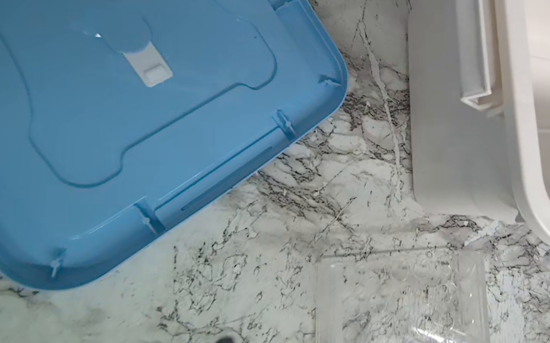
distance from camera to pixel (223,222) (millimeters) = 315
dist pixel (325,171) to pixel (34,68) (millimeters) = 196
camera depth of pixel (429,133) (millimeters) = 295
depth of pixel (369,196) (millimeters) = 331
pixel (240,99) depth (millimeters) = 321
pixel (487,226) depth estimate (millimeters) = 345
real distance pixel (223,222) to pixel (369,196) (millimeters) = 114
